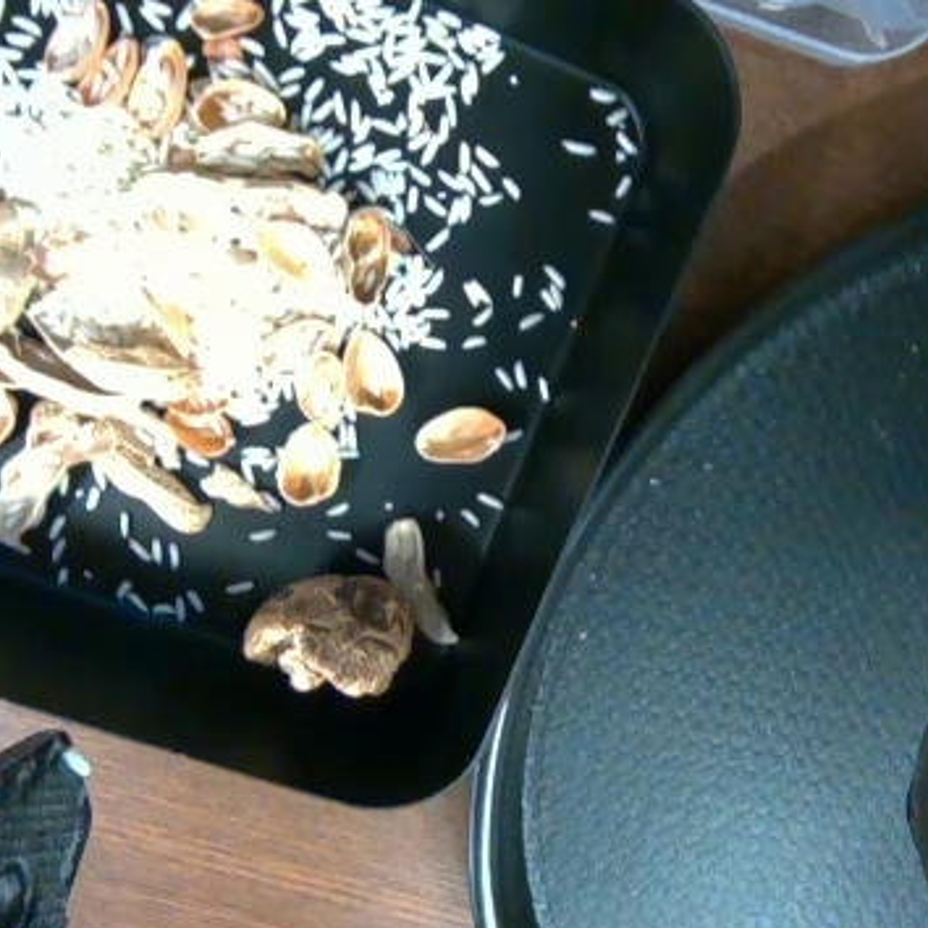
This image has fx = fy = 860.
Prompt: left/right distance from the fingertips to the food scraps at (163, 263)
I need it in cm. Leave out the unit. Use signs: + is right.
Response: -7.7

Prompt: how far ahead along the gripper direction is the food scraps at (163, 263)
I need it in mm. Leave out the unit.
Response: 123

